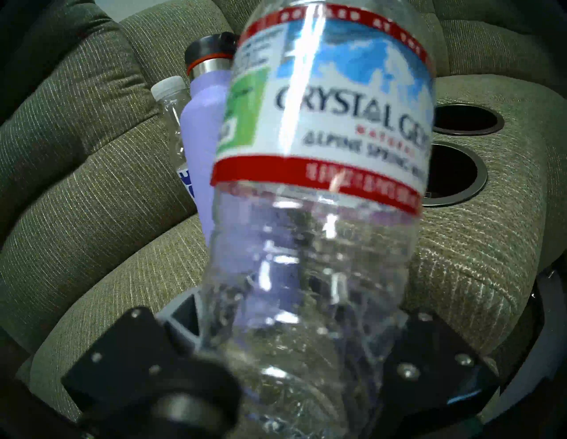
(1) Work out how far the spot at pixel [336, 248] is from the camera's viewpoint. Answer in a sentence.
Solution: The camera is 6.0 cm from the spot at pixel [336, 248].
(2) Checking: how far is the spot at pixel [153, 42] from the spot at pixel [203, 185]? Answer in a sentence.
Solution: My estimate is 52.2 cm.
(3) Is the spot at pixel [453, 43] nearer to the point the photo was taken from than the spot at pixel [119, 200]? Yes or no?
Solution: no
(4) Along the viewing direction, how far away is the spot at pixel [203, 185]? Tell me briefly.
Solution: 15.3 cm or so.
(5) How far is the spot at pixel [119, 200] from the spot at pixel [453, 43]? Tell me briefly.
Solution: Somewhere around 102.2 cm.
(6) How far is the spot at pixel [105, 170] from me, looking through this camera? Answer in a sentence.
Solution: I'd say 32.2 cm.
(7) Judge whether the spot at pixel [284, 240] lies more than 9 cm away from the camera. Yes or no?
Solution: no
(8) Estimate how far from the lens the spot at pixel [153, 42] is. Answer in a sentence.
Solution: I'd estimate 41.2 cm.
